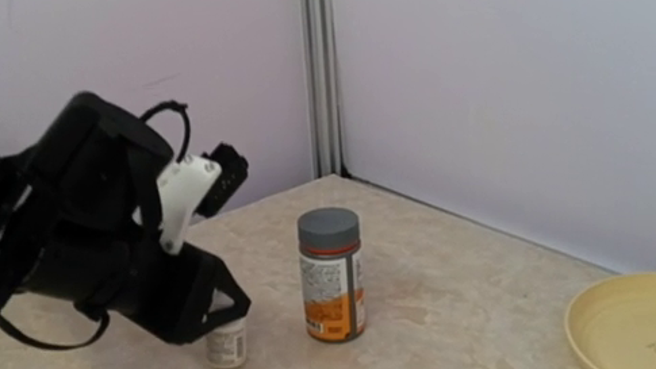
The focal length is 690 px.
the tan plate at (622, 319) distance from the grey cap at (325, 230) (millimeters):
276
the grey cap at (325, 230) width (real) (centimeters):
4.9
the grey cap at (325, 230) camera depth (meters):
0.550
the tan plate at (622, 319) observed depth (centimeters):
55.1
